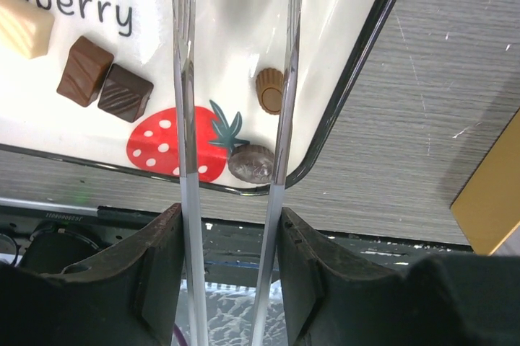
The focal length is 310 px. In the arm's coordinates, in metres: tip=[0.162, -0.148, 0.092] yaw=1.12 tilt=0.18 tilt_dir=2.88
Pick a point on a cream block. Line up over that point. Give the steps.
Cream block: at (21, 23)
Spot straight below the gripper: (234, 125)
Error right in the image ≈ -0.109 m
Error up in the image ≈ 0.067 m
Image right, in the arm's axes = (cos(yaw), sin(yaw)) = (cos(1.12), sin(1.12)) = (0.436, 0.900)
Image up, in the arm's axes = (-sin(yaw), cos(yaw)) = (-0.900, 0.436)
Move = error right × image right + error up × image up = -0.109 × (0.436, 0.900) + 0.067 × (-0.900, 0.436) = (-0.108, -0.069) m
New position = tip + move = (0.162, -0.148) + (-0.108, -0.069) = (0.054, -0.217) m
Length of the move = √((-0.108)² + (-0.069)²) = 0.128 m
Already lined up (within 0.02 m)? 0.128 ≥ 0.02, so no
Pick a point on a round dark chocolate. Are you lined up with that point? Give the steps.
Round dark chocolate: at (250, 160)
Spot straight below the gripper: (234, 125)
Error right in the image ≈ 0.011 m
Error up in the image ≈ -0.017 m
Image right, in the arm's axes = (cos(yaw), sin(yaw)) = (cos(1.12), sin(1.12)) = (0.436, 0.900)
Image up, in the arm's axes = (-sin(yaw), cos(yaw)) = (-0.900, 0.436)
Move = error right × image right + error up × image up = 0.011 × (0.436, 0.900) + (-0.017) × (-0.900, 0.436) = (0.020, 0.002) m
New position = tip + move = (0.162, -0.148) + (0.020, 0.002) = (0.182, -0.146) m
Length of the move = √(0.020² + 0.002²) = 0.02010 m
Lined up (within 0.02 m)? 0.02010 ≥ 0.02, so no
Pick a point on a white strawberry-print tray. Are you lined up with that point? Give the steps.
White strawberry-print tray: at (12, 113)
Spot straight below the gripper: (234, 125)
Error right in the image ≈ -0.154 m
Error up in the image ≈ 0.004 m
Image right, in the arm's axes = (cos(yaw), sin(yaw)) = (cos(1.12), sin(1.12)) = (0.436, 0.900)
Image up, in the arm's axes = (-sin(yaw), cos(yaw)) = (-0.900, 0.436)
Move = error right × image right + error up × image up = -0.154 × (0.436, 0.900) + 0.004 × (-0.900, 0.436) = (-0.071, -0.137) m
New position = tip + move = (0.162, -0.148) + (-0.071, -0.137) = (0.091, -0.285) m
Length of the move = √((-0.071)² + (-0.137)²) = 0.154 m
Lined up (within 0.02 m)? 0.154 ≥ 0.02, so no
